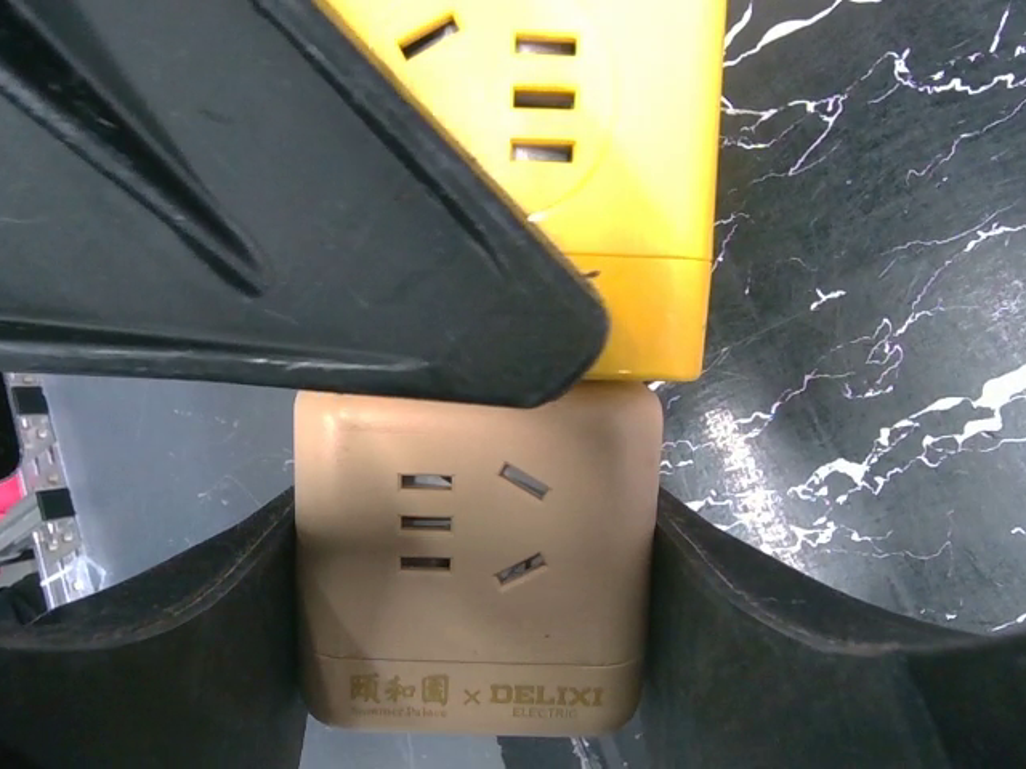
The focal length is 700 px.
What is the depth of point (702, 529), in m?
0.10
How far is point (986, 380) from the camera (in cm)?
29.6
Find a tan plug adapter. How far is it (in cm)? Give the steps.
Location: (476, 505)
Edge pixels: (297, 559), (650, 559)
Size in pixels = 650 - 297 = 353 px
Physical size ≈ 5.3 cm
Depth = focal length × physical size / size in pixels = 700 × 5.3 / 353 = 10.5 cm
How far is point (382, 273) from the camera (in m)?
0.07
